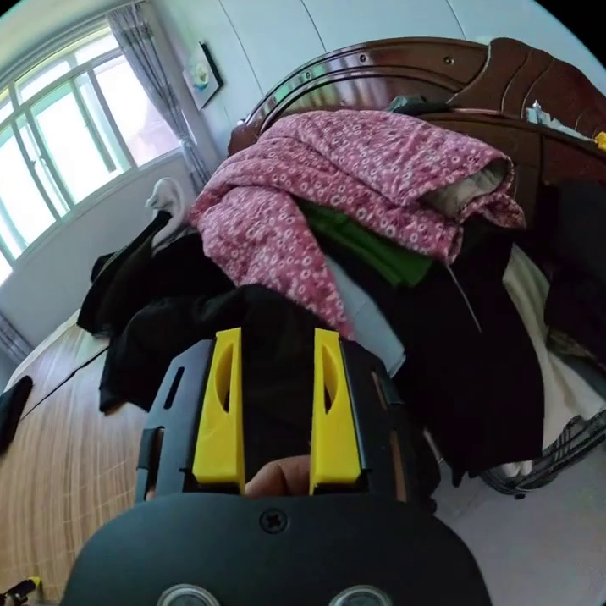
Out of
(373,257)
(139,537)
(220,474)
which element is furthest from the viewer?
(373,257)

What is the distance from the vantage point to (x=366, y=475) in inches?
2.16

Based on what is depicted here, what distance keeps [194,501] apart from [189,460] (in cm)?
1.7

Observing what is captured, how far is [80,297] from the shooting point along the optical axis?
1770 mm

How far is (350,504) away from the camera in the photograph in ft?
0.14

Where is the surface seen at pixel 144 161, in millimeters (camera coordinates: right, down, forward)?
(-1509, -1491, 1853)

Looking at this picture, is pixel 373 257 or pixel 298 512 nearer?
pixel 298 512

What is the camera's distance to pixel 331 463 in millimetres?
58

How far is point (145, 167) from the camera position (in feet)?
6.06

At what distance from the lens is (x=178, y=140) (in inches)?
76.72

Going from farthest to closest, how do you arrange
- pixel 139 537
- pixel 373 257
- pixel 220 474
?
1. pixel 373 257
2. pixel 220 474
3. pixel 139 537

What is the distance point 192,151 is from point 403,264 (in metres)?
2.56

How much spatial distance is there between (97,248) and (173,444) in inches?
105.12

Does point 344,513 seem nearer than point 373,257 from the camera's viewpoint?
Yes

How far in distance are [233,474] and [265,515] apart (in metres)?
0.02

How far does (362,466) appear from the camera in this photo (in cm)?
5.7

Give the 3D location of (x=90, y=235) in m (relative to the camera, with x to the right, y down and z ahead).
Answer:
(-2.004, -0.757, 1.712)

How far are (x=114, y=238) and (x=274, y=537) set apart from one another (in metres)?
2.68

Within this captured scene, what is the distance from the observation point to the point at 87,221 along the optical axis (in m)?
1.66

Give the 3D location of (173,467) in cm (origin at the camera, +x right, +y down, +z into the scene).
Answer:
(-3.7, 4.6, 5.1)

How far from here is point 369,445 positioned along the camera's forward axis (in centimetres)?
6.3
